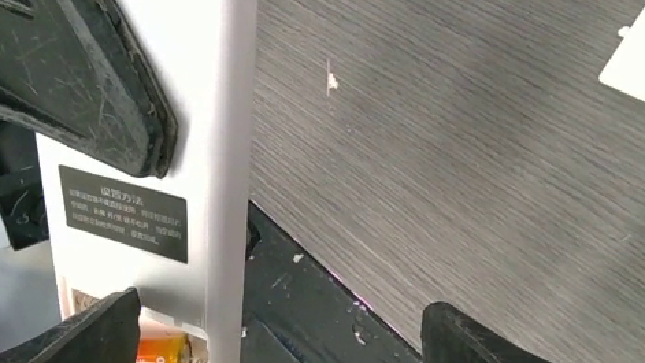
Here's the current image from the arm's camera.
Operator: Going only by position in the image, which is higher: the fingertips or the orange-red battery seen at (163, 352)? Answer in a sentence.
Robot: In the image, the fingertips appear higher than the orange-red battery seen at (163, 352).
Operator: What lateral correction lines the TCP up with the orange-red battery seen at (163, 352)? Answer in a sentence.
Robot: Laterally, the orange-red battery seen at (163, 352) lies away from the gripper tips by 3.0 centimeters left.
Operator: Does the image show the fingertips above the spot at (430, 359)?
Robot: Yes.
